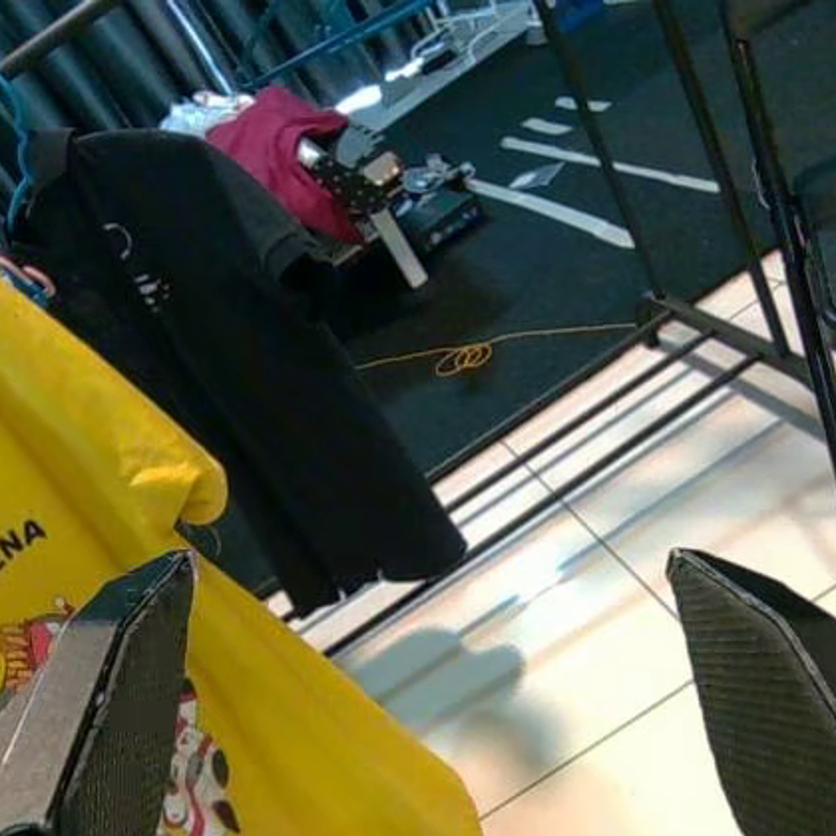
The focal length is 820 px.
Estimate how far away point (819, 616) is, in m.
0.09
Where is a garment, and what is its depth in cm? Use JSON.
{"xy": [180, 269], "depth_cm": 78.0}
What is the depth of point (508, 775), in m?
1.03
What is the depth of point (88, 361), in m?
0.42
